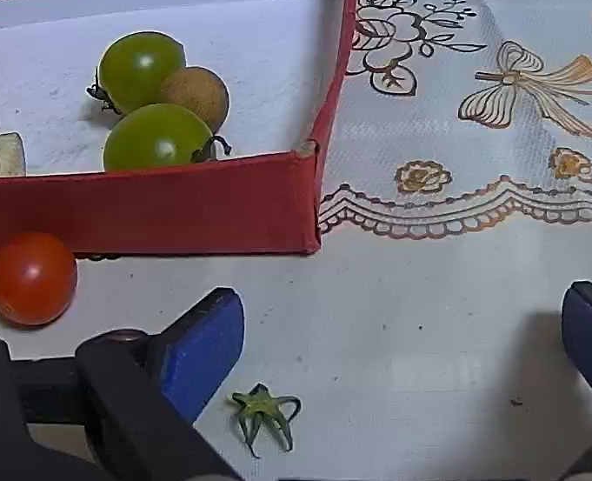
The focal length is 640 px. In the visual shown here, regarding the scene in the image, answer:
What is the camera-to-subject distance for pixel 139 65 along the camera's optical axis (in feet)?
0.76

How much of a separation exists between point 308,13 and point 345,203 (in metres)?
0.14

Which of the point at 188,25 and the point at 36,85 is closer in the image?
the point at 36,85

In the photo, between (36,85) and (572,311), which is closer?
(572,311)

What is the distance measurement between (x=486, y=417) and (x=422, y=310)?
0.04 m

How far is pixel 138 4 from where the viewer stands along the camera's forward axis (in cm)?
32.5

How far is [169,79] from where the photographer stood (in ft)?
0.74

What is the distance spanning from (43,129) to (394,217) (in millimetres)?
152

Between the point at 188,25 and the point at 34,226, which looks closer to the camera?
the point at 34,226

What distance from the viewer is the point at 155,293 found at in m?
0.18

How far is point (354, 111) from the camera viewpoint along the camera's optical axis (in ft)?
0.79

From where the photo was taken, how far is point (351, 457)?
0.14m

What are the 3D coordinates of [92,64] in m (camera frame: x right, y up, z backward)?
(-0.098, 0.079, -0.290)

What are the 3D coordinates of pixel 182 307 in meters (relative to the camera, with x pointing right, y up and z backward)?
(-0.031, -0.019, -0.177)

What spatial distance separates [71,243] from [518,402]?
131 mm

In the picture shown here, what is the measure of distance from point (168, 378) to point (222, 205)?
0.08 metres

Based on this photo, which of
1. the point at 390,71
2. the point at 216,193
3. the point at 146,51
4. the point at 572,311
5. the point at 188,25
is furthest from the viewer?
the point at 188,25

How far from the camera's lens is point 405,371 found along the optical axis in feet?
0.50

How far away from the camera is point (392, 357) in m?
0.16

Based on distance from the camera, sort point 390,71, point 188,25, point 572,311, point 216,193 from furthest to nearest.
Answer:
point 188,25 → point 390,71 → point 216,193 → point 572,311

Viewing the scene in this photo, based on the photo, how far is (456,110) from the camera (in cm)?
23.4

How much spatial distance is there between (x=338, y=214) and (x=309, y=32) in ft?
0.41

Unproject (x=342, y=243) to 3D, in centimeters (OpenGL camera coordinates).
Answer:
(1.4, -0.1, -18.9)
